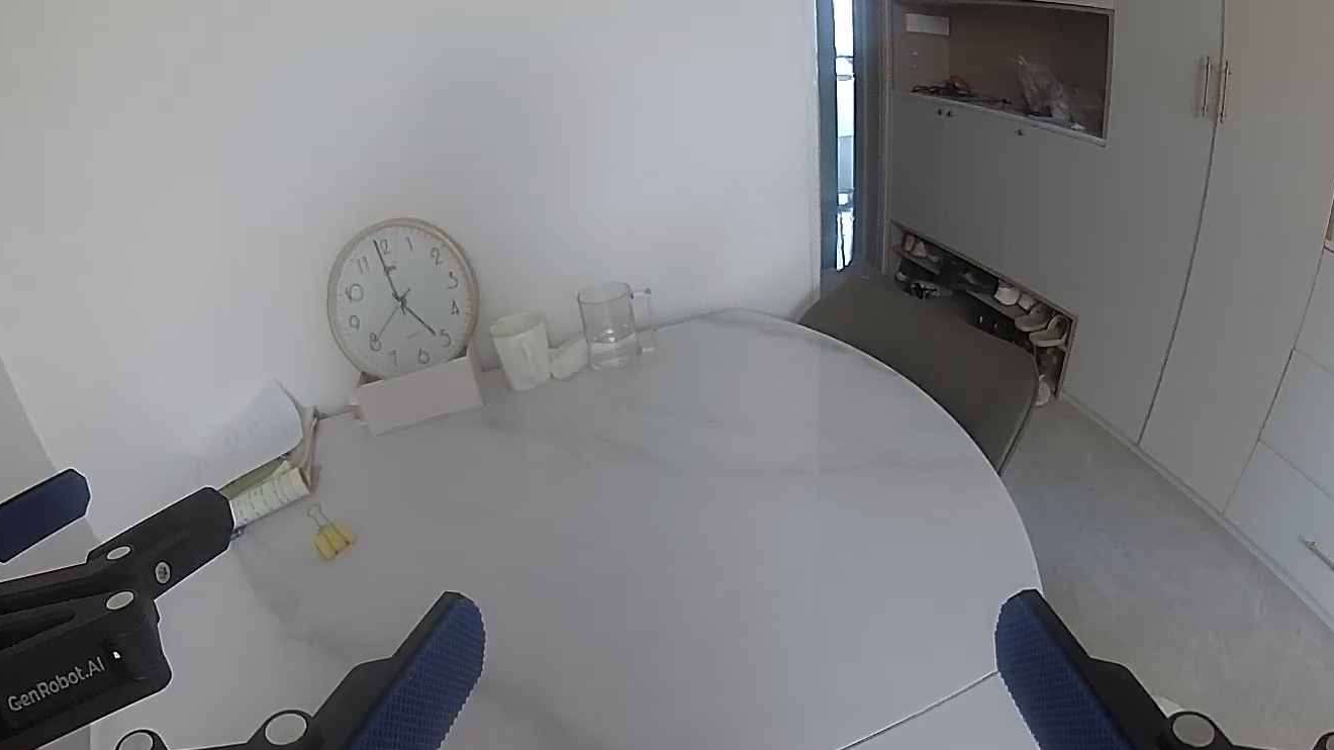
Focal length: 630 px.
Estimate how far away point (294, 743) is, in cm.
6.3
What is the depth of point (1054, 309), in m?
2.05
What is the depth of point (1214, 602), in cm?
128.3
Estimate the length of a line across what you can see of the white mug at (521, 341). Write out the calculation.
True size ≈ 11.5 cm
Endpoints: (513, 314), (535, 386)
Size in the image = √((535 − 513)² + (386 − 314)²) = 75 px
